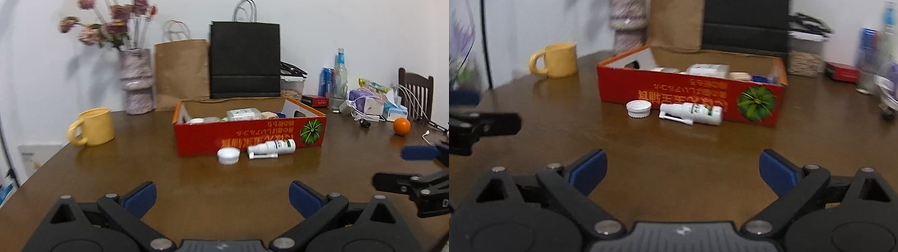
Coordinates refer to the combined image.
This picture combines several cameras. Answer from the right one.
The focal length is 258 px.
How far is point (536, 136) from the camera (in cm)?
34.4
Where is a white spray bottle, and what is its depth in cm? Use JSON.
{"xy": [692, 112], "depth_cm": 39.6}
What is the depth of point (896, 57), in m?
0.62
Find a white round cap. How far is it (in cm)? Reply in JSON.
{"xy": [638, 108], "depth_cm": 41.7}
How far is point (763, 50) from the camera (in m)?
0.70
